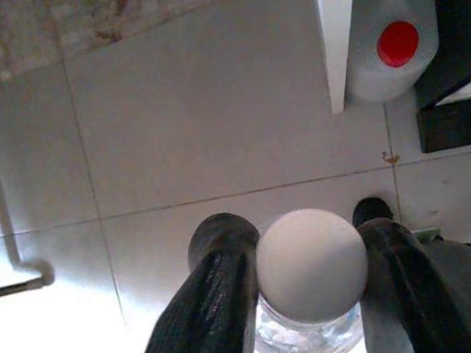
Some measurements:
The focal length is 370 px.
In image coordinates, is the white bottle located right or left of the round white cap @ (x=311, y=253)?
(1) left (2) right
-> (2)
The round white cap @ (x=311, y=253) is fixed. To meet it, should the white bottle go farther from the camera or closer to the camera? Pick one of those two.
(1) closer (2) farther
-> (1)
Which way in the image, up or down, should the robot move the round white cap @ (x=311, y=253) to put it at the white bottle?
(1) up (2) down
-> (1)
